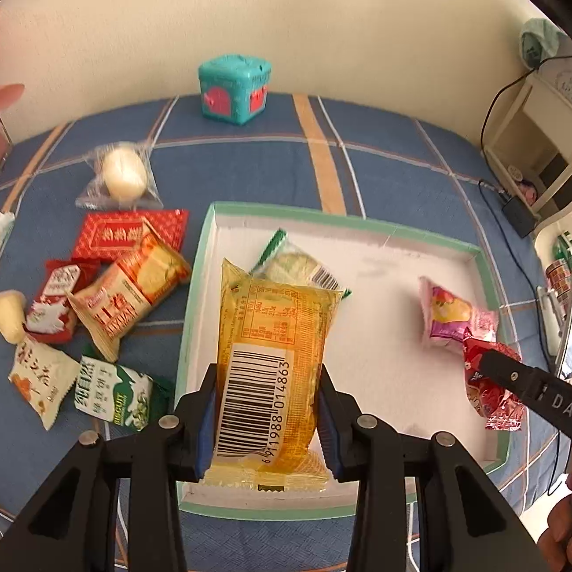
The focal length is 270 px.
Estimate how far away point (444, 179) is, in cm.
30.5
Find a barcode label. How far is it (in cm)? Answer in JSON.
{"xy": [251, 419], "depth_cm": 9.3}
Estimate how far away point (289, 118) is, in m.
0.316
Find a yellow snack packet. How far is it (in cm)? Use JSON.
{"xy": [273, 328], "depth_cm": 10.7}
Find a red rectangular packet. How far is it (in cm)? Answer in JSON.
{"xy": [107, 235], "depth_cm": 21.6}
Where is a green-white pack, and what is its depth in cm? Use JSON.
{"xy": [283, 263], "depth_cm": 20.0}
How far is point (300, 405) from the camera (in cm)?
9.6
